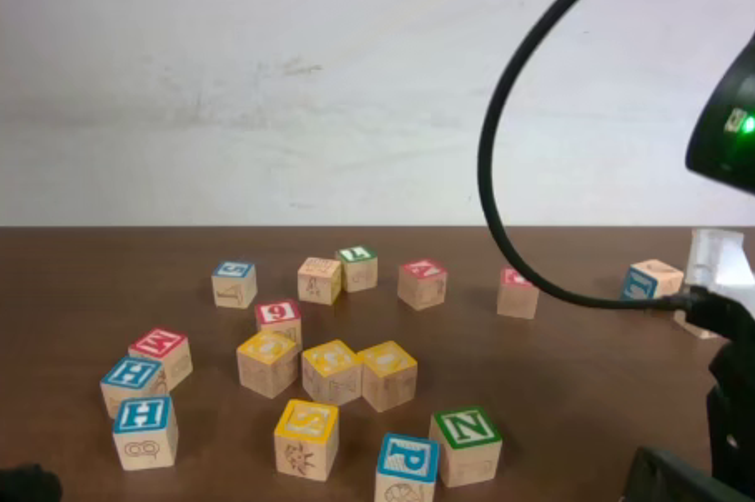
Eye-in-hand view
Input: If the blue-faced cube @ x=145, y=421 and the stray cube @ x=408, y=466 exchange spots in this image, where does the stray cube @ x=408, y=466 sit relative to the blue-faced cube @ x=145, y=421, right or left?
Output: Left.
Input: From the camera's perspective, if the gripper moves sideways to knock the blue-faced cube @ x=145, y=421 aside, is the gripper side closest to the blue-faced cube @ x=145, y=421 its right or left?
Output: Left.
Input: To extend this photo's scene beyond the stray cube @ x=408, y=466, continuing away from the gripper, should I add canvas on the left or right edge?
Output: Right.
